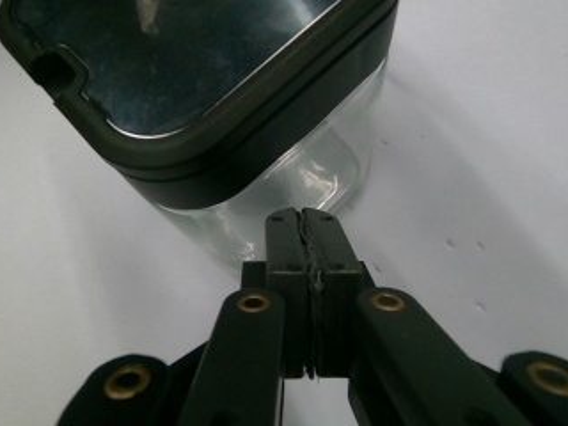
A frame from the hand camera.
Query: Can you tell how far the surface at (x=478, y=206) is from the camera, in inches? Round it. Reply in plain English.
Result: The surface at (x=478, y=206) sits about 6 in away.
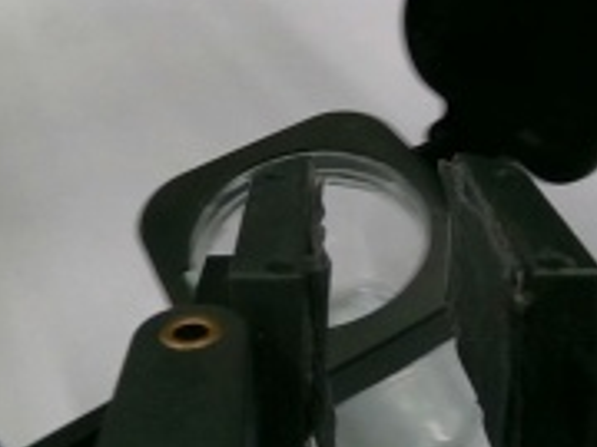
Query: Can you tell how far the surface at (x=343, y=144) is from the camera, in inches? Round it. Reply in plain English.
Result: The surface at (x=343, y=144) sits about 8 in away.
